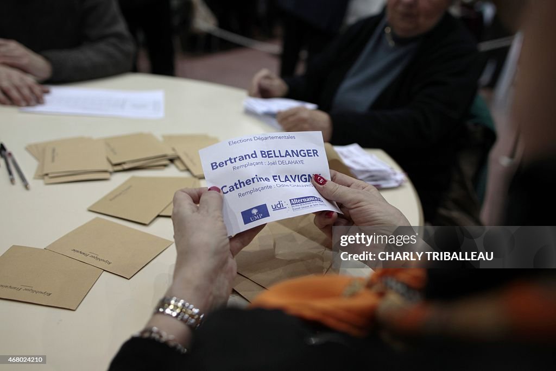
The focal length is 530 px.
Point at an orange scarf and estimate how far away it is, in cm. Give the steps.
Pixel: (336, 299)
Edges: (251, 307), (422, 287)
Apparent span = sqrt((422 - 251)^2 + (307 - 287)^2) = 172 px
Real span ≈ 17.3 cm
Depth = focal length * real span / apparent span = 530 * 17.3 / 172 = 53.3 cm
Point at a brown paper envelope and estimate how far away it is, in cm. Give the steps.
Pixel: (110, 246)
Edges: (46, 246), (162, 251)
Apparent span = sqrt((162 - 46)^2 + (251 - 246)^2) = 116 px
Real span ≈ 16.1 cm
Depth = focal length * real span / apparent span = 530 * 16.1 / 116 = 73.6 cm
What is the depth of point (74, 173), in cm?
88.4
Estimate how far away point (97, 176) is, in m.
0.882
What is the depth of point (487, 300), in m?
0.448
